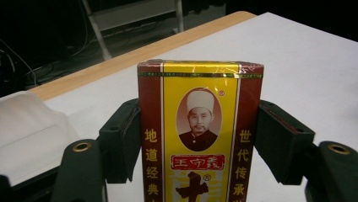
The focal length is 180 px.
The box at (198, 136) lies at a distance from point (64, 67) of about 67.2 in.
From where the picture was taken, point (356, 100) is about 10.8 in away.
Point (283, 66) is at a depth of 13.4 in.
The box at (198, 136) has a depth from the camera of 3.4 in.
